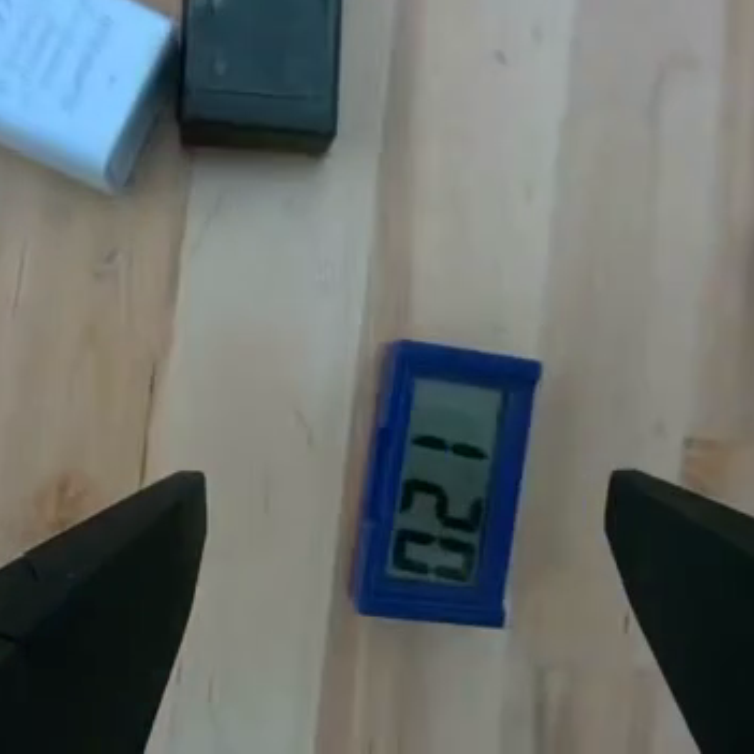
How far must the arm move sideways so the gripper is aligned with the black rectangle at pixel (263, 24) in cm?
Left by 2.8cm.

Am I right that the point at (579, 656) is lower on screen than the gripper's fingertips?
Yes.

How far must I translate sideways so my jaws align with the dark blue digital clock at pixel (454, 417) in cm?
Right by 1.3cm.

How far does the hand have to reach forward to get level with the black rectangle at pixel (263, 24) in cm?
6.1cm.

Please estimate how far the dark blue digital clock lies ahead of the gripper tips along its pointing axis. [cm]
4.2cm.

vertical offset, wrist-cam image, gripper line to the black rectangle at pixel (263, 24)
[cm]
Up by 7.4cm.

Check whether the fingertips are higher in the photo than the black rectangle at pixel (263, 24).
No.

